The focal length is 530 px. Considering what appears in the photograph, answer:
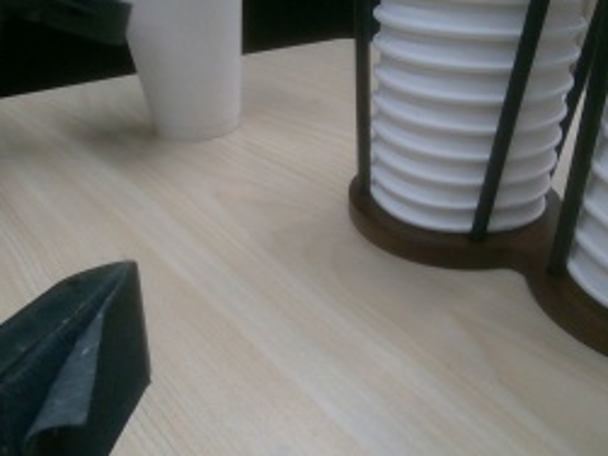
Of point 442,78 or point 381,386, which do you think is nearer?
point 381,386

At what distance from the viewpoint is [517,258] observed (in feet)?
0.71

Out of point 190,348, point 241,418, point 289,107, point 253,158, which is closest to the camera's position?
point 241,418

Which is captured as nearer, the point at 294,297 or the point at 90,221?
the point at 294,297

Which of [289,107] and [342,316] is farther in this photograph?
[289,107]

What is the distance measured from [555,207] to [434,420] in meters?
0.14

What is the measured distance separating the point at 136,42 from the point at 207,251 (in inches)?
6.50

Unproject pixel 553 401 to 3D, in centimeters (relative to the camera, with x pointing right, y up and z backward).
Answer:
(8.1, -5.6, -16.3)

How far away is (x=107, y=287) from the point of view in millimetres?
82

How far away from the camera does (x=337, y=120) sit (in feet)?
1.29

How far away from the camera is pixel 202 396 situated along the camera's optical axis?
0.17 metres

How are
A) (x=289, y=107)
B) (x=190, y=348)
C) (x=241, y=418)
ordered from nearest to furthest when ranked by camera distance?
(x=241, y=418) → (x=190, y=348) → (x=289, y=107)

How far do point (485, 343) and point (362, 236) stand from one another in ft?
0.28

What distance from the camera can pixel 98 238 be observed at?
0.26 metres

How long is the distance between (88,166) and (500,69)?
24.9 cm

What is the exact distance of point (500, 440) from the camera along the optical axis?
0.500ft

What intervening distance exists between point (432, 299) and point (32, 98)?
1.270 ft

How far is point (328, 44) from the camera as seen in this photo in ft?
2.01

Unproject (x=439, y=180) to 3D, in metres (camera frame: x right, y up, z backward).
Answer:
(0.057, 0.020, -0.216)

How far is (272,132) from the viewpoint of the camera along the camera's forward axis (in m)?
0.37

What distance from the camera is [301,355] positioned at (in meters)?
0.19

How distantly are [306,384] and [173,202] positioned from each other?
0.15m

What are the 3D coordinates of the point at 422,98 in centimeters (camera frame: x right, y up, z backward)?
(4.7, 5.1, -20.7)
